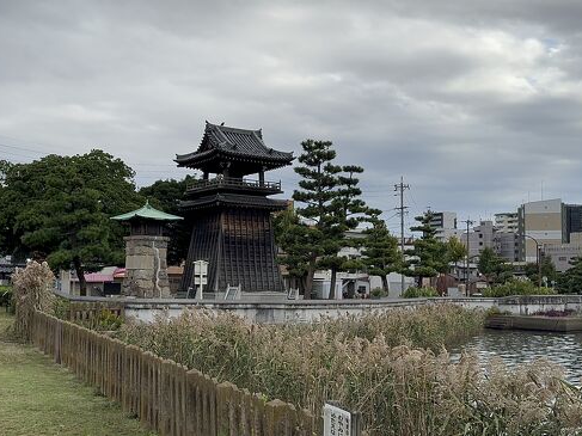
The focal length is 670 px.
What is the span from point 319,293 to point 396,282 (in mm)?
12637

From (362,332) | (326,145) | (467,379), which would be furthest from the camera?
(326,145)

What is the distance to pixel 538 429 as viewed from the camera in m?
5.36

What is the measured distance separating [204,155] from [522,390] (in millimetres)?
33049

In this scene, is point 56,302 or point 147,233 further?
point 147,233

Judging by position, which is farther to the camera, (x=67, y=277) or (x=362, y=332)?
(x=67, y=277)

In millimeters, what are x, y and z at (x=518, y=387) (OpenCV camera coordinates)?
(1884, 1411, 5655)

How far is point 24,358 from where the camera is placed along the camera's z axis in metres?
14.1

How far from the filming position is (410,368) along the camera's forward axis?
20.9 feet

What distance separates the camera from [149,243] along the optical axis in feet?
96.7

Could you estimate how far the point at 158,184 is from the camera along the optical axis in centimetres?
4340

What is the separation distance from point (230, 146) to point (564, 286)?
43.2 meters

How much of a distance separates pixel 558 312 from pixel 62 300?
119 feet

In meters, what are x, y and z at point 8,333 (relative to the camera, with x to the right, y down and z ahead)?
(-8.16, 3.35, 19.01)

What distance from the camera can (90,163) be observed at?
37.1 meters

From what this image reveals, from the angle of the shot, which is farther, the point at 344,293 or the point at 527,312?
the point at 344,293

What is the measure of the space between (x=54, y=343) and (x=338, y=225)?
27.7 m

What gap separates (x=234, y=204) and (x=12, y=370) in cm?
2455

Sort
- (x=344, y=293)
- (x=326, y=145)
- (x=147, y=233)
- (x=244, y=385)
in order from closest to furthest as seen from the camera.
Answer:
1. (x=244, y=385)
2. (x=147, y=233)
3. (x=326, y=145)
4. (x=344, y=293)

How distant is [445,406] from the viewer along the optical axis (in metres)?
5.94

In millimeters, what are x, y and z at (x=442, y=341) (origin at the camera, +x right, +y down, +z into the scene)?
(5714, 4645, 25538)

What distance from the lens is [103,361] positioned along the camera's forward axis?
1004cm

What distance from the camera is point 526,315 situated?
42751 millimetres
